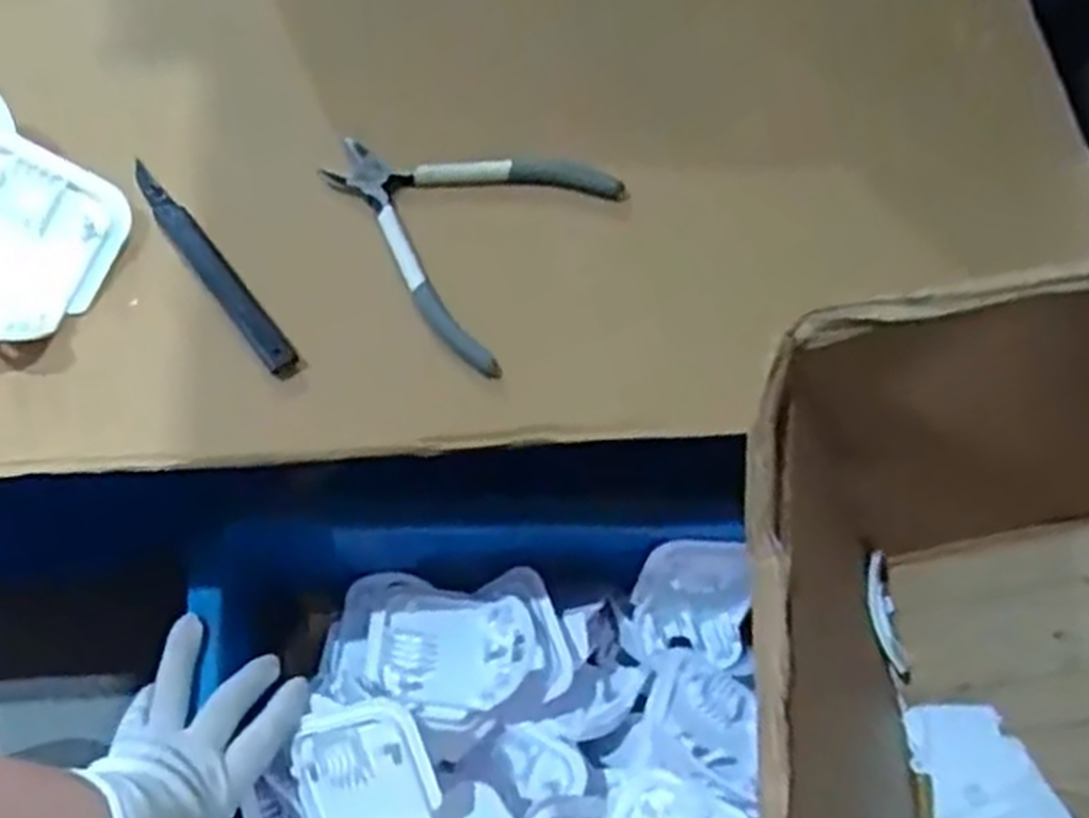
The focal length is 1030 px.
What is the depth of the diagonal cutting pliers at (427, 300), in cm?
52.4
